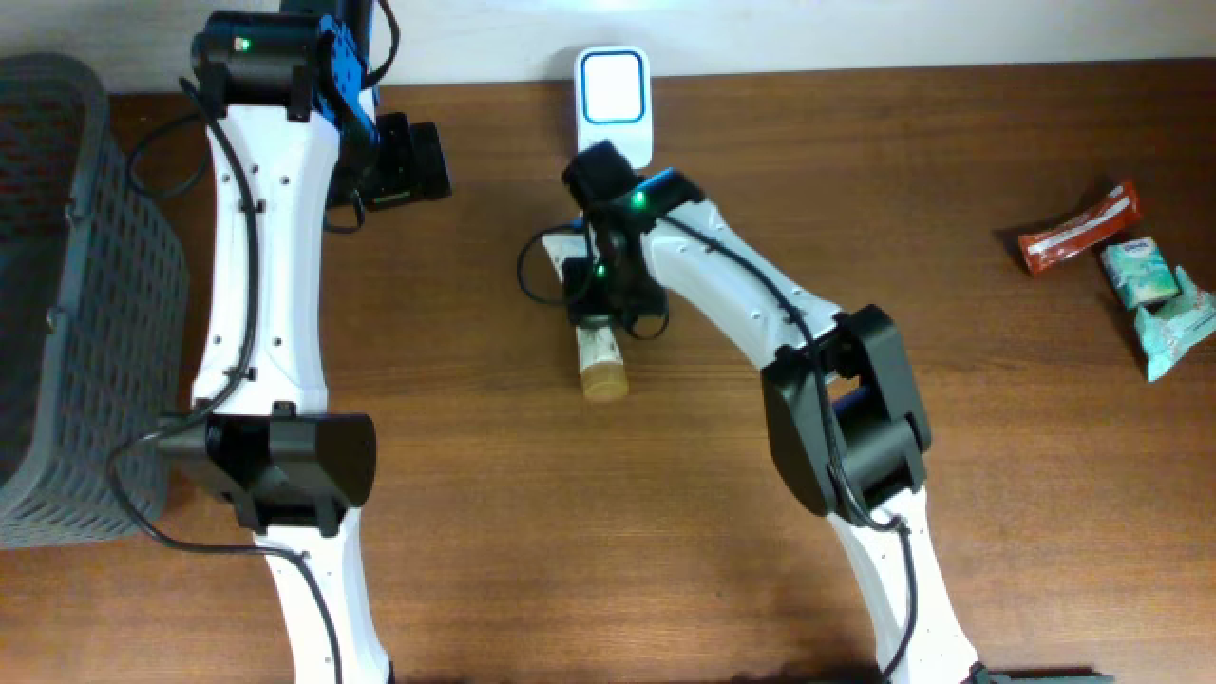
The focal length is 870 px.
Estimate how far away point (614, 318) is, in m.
0.86
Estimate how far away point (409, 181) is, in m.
0.68
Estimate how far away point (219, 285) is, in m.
0.50
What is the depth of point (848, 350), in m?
0.58
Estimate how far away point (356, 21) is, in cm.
59.7
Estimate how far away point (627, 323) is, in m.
0.88
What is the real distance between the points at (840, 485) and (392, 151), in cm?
42.0
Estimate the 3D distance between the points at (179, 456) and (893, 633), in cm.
50.7
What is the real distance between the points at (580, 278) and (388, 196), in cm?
23.4
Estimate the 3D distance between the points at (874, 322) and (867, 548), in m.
0.16
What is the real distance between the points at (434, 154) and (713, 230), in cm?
23.7
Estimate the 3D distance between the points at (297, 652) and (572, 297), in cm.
39.5
